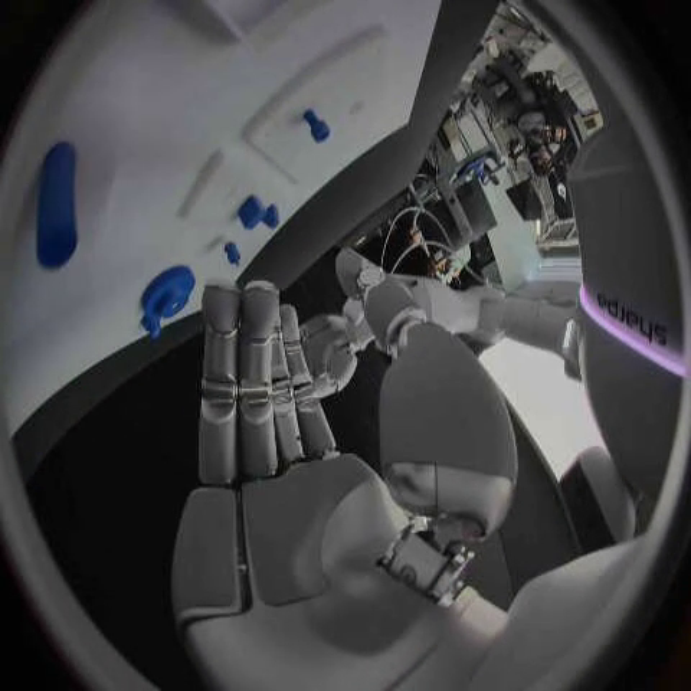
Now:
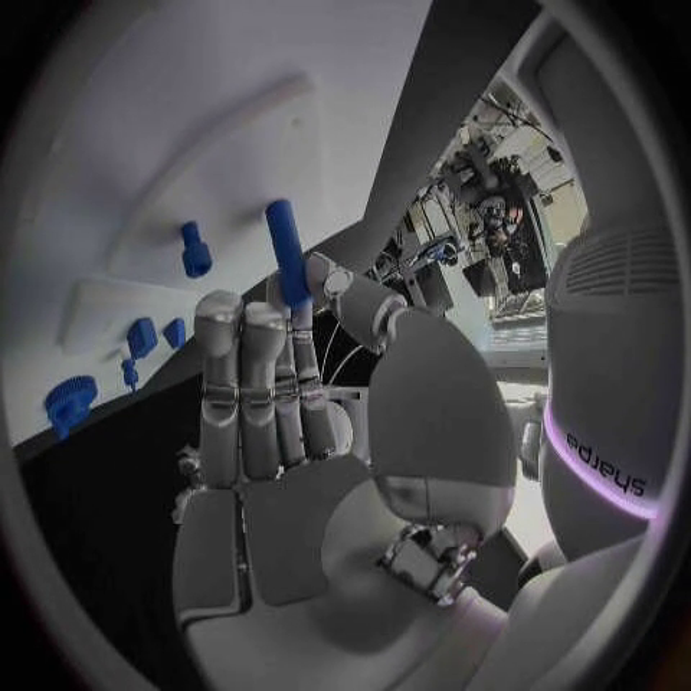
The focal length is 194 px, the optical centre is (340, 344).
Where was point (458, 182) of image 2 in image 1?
[493, 96]
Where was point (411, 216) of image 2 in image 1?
[445, 132]
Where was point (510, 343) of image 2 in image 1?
[557, 272]
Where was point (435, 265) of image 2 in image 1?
[475, 182]
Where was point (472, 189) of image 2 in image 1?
[509, 103]
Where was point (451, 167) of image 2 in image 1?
[483, 81]
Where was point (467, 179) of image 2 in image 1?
[502, 93]
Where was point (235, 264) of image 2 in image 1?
[321, 156]
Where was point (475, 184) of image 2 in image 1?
[512, 98]
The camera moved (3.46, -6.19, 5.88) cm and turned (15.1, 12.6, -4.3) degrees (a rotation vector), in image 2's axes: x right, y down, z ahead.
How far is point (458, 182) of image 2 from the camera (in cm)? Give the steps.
In image 1: (493, 96)
Lens distortion: too large to triangulate
Depth ≈ 173.2 cm
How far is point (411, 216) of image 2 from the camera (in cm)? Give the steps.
In image 1: (445, 132)
Lens distortion: too large to triangulate
Depth ≈ 106.3 cm
